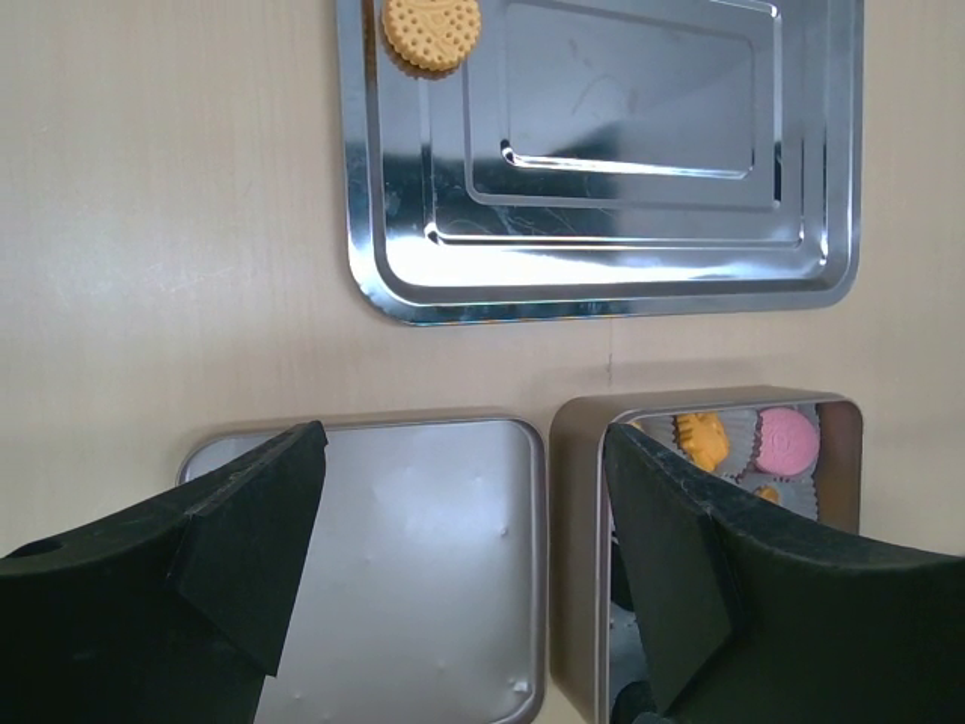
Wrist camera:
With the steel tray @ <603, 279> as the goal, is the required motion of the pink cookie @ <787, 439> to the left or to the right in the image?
Left.
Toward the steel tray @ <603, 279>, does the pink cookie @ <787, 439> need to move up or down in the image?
Up.
